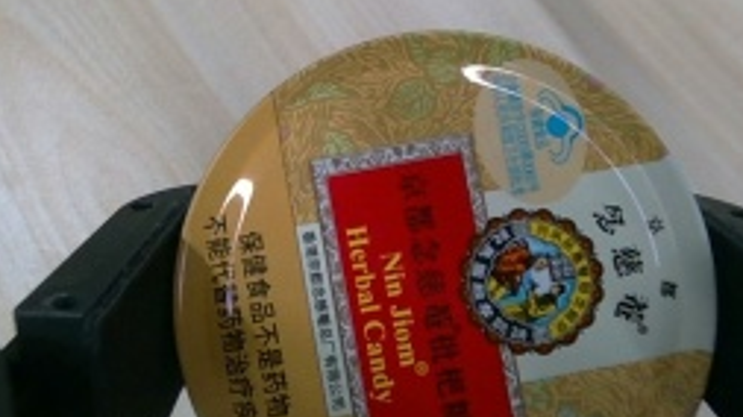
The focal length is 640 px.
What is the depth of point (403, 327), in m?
0.069
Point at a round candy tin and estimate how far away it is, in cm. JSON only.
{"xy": [447, 274], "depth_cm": 7.0}
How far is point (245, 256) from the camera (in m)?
0.070
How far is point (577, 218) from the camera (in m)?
0.070
